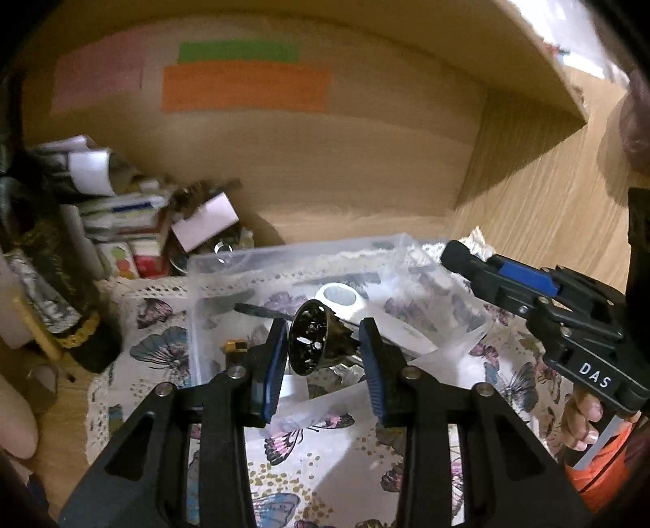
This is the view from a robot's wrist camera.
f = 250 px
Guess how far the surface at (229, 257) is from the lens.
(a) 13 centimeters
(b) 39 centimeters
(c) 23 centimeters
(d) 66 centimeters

c

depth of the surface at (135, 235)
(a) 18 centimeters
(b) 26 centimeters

a

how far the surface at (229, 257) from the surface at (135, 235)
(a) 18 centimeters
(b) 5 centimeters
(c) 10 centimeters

c

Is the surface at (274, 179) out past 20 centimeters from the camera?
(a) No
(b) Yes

b

